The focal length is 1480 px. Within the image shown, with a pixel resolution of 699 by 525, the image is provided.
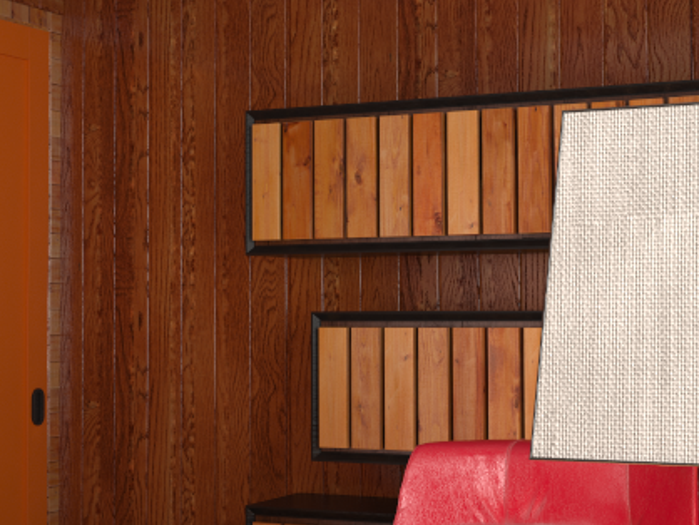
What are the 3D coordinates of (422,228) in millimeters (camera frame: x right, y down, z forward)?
(184, -87, 3734)

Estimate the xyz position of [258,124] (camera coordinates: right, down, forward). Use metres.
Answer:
(-0.24, -0.37, 3.96)

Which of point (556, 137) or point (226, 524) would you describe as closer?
point (556, 137)

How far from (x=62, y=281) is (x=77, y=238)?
145 millimetres

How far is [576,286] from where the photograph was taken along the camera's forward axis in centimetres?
115

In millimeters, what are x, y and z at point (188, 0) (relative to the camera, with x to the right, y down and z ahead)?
(-482, -783, 4445)

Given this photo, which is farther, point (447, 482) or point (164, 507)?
point (164, 507)

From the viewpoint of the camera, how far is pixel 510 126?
11.9 ft

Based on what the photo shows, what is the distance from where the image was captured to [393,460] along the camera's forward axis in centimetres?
378

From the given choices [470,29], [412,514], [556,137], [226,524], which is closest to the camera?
[412,514]

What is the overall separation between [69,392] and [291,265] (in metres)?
0.87

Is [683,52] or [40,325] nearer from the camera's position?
[683,52]

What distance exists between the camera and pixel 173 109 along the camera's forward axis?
446 cm

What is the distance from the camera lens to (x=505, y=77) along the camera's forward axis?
398 centimetres

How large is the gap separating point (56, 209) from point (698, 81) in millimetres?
2099

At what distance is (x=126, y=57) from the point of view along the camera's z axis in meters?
4.54

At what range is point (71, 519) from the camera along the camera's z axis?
458 cm

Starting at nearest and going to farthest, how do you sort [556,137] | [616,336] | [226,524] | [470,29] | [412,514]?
[616,336], [412,514], [556,137], [470,29], [226,524]

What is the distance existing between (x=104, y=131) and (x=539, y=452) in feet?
11.7

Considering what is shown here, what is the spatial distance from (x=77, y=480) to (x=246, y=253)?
1067 millimetres

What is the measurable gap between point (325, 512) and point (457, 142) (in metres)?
1.02

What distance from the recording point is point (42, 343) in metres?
4.55

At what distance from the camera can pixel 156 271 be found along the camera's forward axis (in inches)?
176
